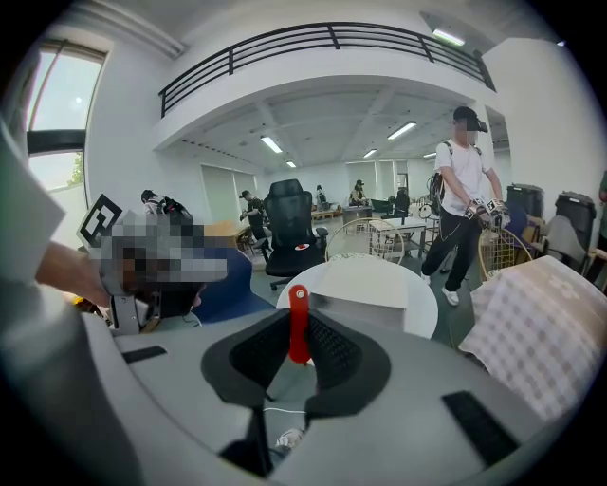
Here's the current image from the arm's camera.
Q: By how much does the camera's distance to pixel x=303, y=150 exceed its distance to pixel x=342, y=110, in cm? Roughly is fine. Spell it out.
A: Two hundred seventeen centimetres.
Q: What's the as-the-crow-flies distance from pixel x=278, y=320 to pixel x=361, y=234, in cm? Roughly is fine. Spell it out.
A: Three hundred eighty-six centimetres.
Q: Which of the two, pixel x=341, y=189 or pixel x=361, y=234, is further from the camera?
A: Pixel x=341, y=189.
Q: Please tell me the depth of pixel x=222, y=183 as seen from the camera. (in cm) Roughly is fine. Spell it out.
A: Three hundred sixty-three centimetres.
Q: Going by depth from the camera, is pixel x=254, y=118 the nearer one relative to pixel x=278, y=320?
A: No.
